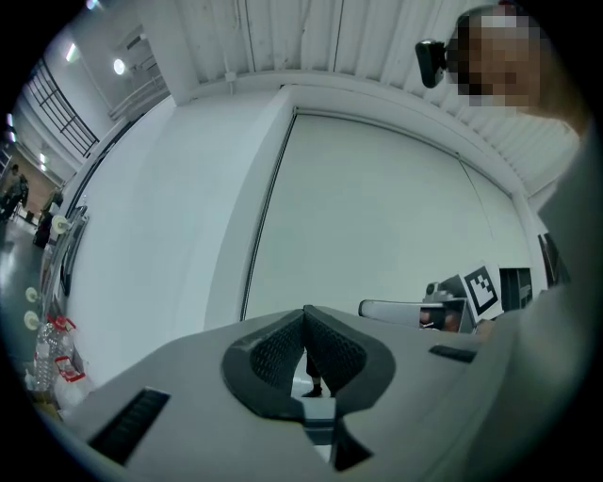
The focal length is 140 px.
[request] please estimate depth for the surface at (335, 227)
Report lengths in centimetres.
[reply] approx. 56.7 centimetres
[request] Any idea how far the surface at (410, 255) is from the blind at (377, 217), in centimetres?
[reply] approx. 21.9 centimetres
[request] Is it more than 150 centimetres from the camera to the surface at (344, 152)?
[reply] nope
